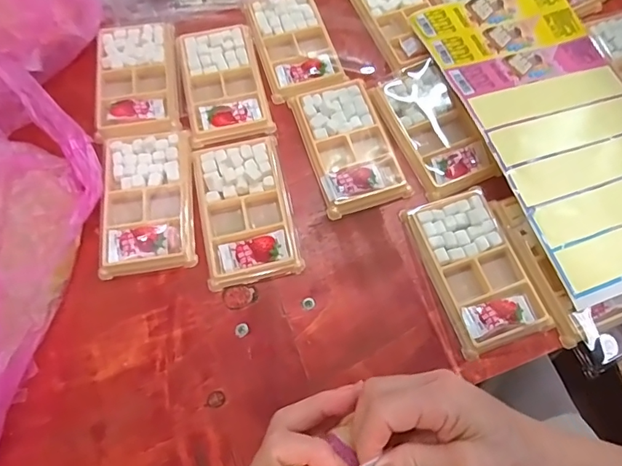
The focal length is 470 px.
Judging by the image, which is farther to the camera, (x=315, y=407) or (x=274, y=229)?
(x=274, y=229)

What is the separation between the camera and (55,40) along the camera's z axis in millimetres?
484

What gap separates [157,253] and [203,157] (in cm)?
9.9

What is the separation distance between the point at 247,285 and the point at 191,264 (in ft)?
0.17

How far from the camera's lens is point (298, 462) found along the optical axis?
0.848 ft

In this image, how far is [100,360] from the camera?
1.261 ft

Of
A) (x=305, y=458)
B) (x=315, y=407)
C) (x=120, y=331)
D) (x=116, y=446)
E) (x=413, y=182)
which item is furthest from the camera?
(x=413, y=182)

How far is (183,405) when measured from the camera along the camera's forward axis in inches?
14.47

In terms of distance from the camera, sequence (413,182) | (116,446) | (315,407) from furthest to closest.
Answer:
(413,182), (116,446), (315,407)

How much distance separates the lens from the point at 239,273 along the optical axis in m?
0.40

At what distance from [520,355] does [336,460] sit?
0.619 ft

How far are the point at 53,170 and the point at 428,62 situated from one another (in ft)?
1.19

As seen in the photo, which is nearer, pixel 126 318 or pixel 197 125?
pixel 126 318

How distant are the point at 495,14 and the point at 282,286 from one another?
0.36 meters

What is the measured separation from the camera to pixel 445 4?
19.15 inches

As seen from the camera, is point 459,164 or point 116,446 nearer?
point 116,446

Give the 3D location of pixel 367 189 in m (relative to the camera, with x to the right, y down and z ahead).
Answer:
(0.052, -0.040, 0.419)

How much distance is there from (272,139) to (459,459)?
317mm

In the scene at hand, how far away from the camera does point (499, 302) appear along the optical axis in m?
0.37

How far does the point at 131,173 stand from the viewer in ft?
1.44

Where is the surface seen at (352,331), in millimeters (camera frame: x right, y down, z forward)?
(35, 80, 378)

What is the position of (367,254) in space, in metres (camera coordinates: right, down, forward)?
(0.050, 0.019, 0.407)

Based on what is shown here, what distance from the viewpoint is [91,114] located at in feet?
1.54
